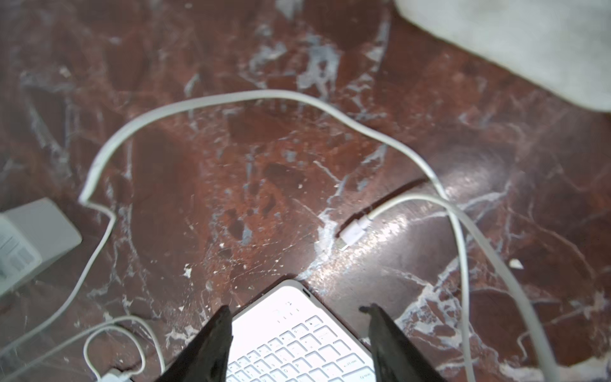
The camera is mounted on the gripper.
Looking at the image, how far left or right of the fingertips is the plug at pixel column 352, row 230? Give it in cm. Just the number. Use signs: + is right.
3.4
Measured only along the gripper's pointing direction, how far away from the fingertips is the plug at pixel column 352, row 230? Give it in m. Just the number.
0.054
